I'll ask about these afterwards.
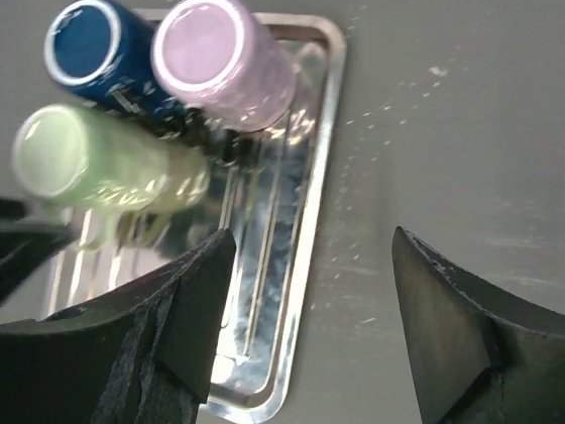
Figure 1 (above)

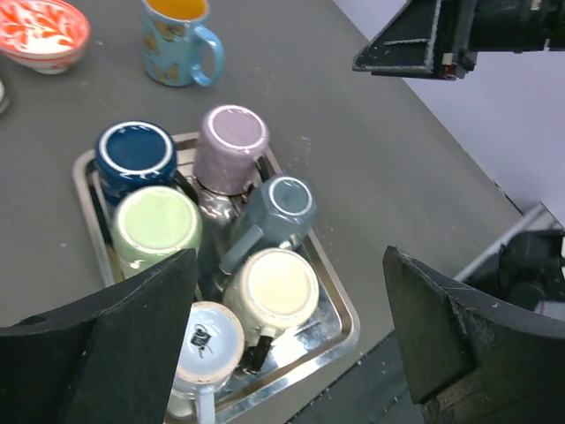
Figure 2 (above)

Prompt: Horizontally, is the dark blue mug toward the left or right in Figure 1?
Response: left

